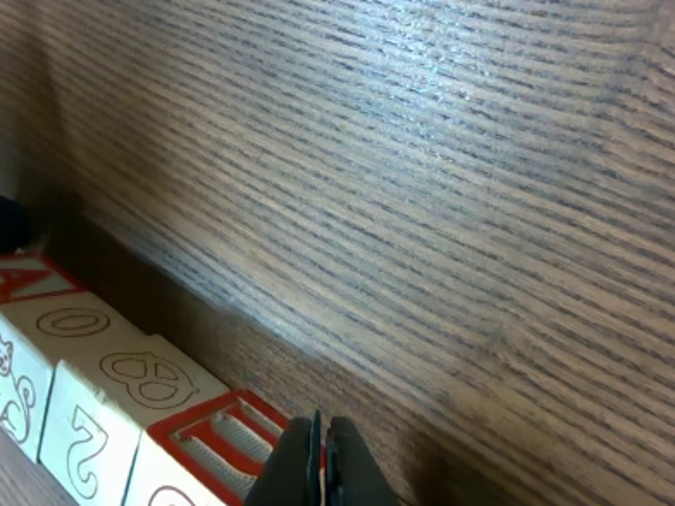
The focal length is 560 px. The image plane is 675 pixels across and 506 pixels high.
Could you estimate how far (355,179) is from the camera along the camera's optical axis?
0.11 meters

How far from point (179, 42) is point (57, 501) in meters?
0.16

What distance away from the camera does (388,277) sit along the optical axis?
4.41 inches

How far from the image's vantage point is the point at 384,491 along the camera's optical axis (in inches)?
2.67

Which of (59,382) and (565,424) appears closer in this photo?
(565,424)

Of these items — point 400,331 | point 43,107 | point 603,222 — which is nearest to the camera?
point 603,222

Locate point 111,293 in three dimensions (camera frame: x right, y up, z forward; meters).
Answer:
(-0.065, -0.012, 0.160)

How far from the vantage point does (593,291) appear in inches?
3.65

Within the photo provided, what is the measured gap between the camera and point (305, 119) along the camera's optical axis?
119 mm

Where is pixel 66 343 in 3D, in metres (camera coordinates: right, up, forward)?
(-0.065, -0.022, 0.133)

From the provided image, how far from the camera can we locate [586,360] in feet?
0.31

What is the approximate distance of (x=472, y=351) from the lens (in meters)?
0.10

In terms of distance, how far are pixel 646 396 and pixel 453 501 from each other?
0.135ft

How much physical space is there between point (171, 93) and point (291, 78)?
3.8cm

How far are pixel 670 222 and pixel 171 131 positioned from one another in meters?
0.11

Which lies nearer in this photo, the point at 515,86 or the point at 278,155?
the point at 515,86

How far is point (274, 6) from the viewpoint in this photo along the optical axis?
0.394 feet

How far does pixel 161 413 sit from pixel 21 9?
139 millimetres

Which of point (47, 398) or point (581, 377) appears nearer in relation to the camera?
point (581, 377)

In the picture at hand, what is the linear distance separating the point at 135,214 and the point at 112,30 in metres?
0.05

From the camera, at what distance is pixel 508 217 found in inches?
3.87

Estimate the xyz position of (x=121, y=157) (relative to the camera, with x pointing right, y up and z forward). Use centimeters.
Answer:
(-6.0, 2.6, 15.2)

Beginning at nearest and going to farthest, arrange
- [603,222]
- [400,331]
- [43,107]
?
[603,222]
[400,331]
[43,107]
